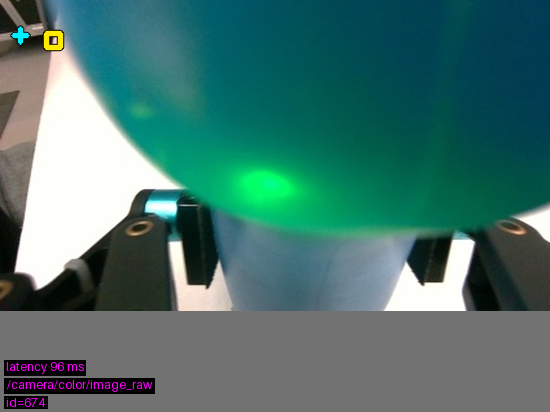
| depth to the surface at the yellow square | 339 mm |
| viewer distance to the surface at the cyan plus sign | 1645 mm |
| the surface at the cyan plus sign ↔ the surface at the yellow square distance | 1875 mm |
